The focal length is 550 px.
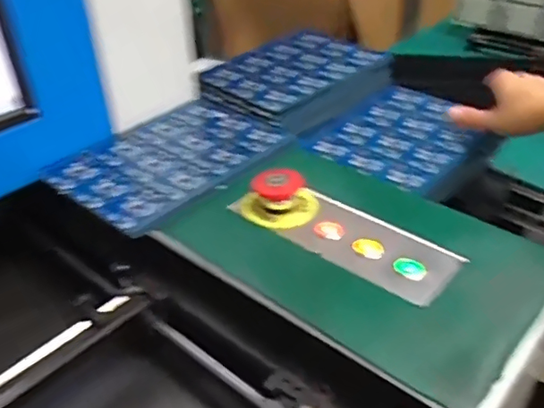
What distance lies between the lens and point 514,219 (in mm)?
557

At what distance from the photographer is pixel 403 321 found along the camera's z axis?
13.53 inches

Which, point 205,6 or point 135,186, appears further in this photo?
point 205,6

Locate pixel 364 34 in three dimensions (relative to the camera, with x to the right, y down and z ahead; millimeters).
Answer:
(219, -401, 1300)

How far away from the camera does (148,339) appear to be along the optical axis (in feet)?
1.450

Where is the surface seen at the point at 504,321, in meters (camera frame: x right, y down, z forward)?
(0.147, 0.075, 0.349)

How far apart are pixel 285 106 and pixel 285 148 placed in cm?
7.8

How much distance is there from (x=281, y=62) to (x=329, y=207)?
266 millimetres

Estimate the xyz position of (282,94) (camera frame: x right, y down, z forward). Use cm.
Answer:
(1.1, -11.6, 58.3)

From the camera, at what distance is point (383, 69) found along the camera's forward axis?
26.09 inches

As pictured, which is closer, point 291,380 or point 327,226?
point 291,380

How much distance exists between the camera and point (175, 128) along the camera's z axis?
54.4 centimetres

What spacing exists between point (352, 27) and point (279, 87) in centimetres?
76.9

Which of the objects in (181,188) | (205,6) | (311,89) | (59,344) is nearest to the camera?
(59,344)

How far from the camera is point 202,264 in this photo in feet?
1.321

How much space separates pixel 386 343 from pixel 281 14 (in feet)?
3.875

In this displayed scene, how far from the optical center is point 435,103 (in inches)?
24.27

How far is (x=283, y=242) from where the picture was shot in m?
0.413

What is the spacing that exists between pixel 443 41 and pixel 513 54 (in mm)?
122

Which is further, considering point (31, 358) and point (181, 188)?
point (181, 188)

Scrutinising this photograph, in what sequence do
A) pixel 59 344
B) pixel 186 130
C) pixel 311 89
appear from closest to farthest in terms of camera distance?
pixel 59 344
pixel 186 130
pixel 311 89

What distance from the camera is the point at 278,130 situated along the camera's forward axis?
0.542 m

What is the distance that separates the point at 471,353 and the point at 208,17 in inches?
52.01
